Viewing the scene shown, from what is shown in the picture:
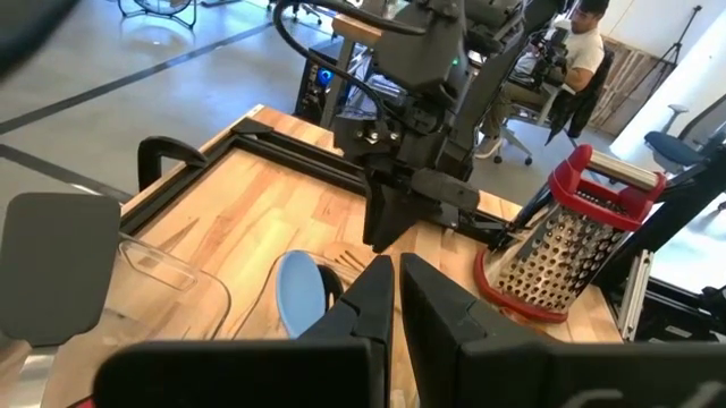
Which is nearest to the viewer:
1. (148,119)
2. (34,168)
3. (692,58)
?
(34,168)

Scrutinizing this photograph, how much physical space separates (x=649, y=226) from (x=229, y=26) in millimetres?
4057

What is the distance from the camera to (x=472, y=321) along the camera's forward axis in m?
0.066

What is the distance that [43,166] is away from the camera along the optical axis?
1.585m

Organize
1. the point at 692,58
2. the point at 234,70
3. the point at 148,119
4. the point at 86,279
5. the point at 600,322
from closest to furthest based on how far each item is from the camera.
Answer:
the point at 86,279 < the point at 600,322 < the point at 148,119 < the point at 234,70 < the point at 692,58

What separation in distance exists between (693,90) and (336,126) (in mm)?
4415

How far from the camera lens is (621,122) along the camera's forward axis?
13.000 feet

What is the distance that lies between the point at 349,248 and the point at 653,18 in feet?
15.204

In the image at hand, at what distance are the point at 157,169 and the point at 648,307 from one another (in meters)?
0.843

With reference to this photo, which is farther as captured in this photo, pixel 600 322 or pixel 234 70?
pixel 234 70

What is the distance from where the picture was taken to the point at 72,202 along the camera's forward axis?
0.312 metres

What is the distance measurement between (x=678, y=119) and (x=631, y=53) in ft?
2.775

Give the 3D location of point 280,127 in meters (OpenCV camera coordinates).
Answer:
(-0.175, -0.166, 0.761)

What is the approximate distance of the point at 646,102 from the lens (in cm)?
375.7

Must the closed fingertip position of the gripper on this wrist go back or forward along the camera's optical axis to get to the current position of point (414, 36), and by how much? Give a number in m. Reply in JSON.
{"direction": "forward", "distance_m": 0.173}

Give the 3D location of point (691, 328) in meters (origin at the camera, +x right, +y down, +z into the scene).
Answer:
(0.553, 0.205, 0.616)

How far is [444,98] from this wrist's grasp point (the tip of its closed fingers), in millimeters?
241

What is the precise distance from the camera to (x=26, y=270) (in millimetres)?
285

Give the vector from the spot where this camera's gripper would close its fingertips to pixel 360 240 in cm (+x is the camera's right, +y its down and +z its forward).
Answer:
(-1.8, 3.3, 46.7)

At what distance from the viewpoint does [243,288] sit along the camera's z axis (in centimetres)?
44.7

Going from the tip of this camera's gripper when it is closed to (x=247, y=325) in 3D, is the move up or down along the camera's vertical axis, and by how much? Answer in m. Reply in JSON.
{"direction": "down", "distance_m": 0.114}

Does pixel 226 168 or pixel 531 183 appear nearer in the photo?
pixel 226 168

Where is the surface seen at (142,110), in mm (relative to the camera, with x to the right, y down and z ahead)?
(-1305, -568, 2131)

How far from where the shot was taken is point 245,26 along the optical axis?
3.834 m

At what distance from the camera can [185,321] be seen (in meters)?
0.393

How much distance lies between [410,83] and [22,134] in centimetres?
217.2
